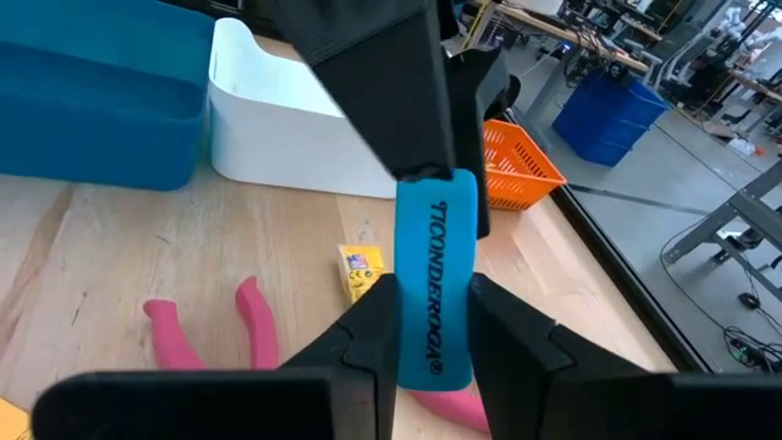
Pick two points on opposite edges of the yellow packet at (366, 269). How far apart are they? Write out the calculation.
True size ≈ 3.2 cm
Opposite edges: (341, 275), (382, 266)
Size in the image = √((382 - 341)² + (275 - 266)²) = 42 px
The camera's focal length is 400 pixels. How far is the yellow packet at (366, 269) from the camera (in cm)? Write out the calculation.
Depth = focal length × true size / size in the image = 400 × 3.2 / 42 = 30.5 cm
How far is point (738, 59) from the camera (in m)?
4.558
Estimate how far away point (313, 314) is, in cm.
26.5
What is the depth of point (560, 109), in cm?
344.1
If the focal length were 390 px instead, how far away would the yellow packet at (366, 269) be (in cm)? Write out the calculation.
Depth = focal length × true size / size in the image = 390 × 3.2 / 42 = 29.7 cm
